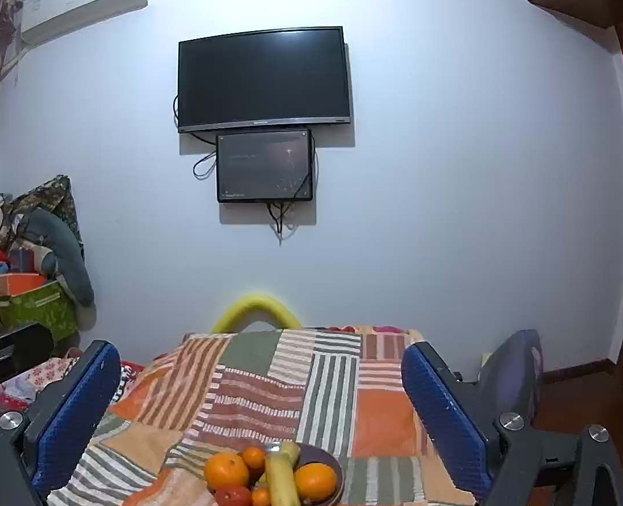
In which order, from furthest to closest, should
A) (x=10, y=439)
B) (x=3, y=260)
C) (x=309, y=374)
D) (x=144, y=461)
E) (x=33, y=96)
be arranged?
(x=33, y=96) → (x=3, y=260) → (x=309, y=374) → (x=144, y=461) → (x=10, y=439)

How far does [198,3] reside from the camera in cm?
133.6

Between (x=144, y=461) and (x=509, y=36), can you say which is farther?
(x=509, y=36)

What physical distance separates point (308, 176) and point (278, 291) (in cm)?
51.1

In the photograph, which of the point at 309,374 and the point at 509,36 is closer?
the point at 309,374

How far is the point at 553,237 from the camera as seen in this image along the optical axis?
1464mm

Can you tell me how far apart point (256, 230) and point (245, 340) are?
75.7 cm

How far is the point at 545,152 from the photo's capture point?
1403mm

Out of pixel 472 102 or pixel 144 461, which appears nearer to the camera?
pixel 144 461

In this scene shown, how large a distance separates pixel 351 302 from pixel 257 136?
2.629 ft

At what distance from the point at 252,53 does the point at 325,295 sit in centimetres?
107.7

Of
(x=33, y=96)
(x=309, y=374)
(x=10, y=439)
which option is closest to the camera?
(x=10, y=439)

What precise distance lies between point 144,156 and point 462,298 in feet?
5.218

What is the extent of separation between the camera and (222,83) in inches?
52.27

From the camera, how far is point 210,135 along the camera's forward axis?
56.48 inches

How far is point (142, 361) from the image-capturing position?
1.619 m

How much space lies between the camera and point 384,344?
2.723 ft

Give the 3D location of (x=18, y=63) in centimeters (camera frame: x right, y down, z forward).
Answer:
(-172.2, -118.0, 137.3)

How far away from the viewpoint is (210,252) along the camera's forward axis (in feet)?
4.986

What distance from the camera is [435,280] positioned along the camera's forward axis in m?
1.508

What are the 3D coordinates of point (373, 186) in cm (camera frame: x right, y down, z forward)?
(26.0, -27.6, 145.5)

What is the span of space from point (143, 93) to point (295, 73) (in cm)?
72.5

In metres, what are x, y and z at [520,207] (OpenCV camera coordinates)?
(0.988, -0.206, 1.448)
